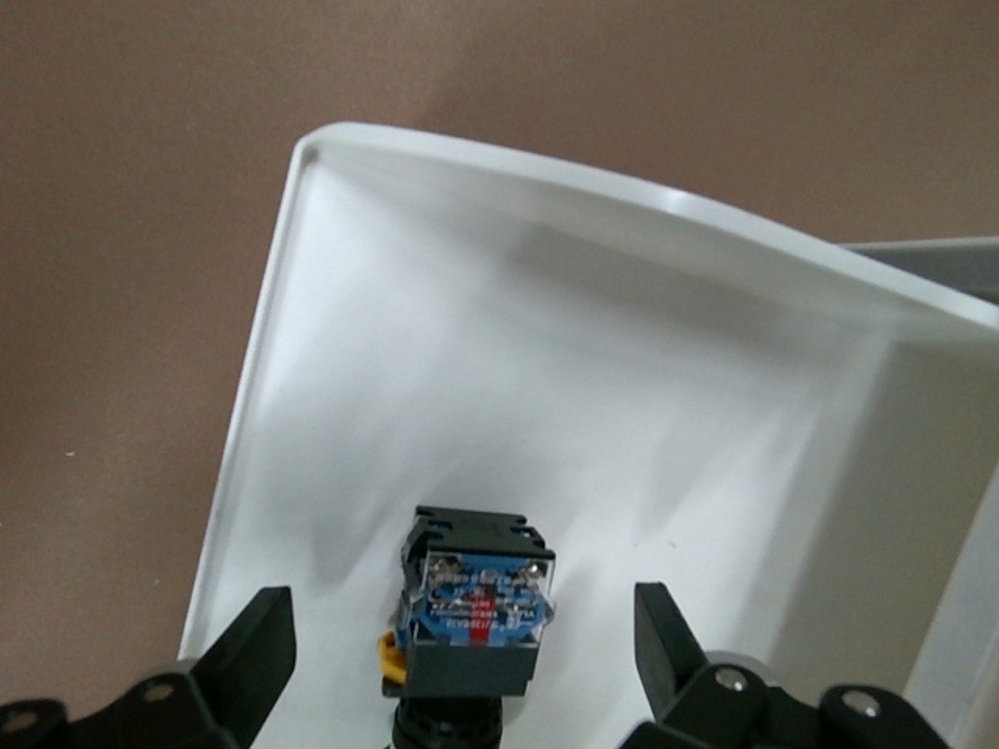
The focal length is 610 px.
[request] How far apart are the fingertips and the button @ (473,604)? Measure in inches. Use a full sentence.
[reply] The gap between the jaw tips and the button @ (473,604) is about 0.5 inches.
